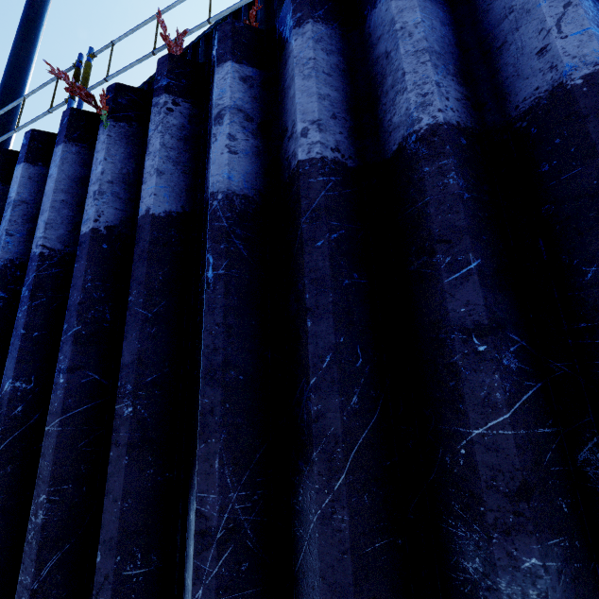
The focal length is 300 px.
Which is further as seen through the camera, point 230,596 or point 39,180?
point 39,180

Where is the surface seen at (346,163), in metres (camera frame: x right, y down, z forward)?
(0.22, -0.63, 1.40)

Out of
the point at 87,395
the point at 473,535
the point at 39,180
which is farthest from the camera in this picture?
the point at 39,180

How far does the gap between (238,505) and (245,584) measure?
25 cm

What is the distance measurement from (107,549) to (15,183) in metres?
2.73

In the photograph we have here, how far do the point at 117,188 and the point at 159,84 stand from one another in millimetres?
736

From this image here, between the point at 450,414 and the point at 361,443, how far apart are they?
31cm

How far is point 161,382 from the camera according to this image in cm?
149

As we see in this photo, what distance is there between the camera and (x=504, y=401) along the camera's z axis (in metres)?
0.88

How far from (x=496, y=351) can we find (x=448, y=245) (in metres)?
0.38

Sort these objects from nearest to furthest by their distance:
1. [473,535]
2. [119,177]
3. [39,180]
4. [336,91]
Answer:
[473,535]
[336,91]
[119,177]
[39,180]

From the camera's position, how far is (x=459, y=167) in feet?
3.69

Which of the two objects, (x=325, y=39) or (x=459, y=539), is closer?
(x=459, y=539)

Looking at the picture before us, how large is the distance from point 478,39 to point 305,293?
4.57ft

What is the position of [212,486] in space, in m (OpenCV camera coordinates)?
(-0.34, 0.72, 1.16)

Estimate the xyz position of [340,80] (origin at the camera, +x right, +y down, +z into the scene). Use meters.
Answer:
(0.21, -1.12, 1.54)

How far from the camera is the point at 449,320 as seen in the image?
3.27ft

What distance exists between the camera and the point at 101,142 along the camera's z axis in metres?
2.09

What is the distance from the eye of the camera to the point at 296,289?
4.28ft

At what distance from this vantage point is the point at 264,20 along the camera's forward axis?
11.6 ft

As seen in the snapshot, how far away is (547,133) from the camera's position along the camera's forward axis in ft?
3.55

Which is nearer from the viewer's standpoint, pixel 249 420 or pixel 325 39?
pixel 249 420

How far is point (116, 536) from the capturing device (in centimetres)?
127
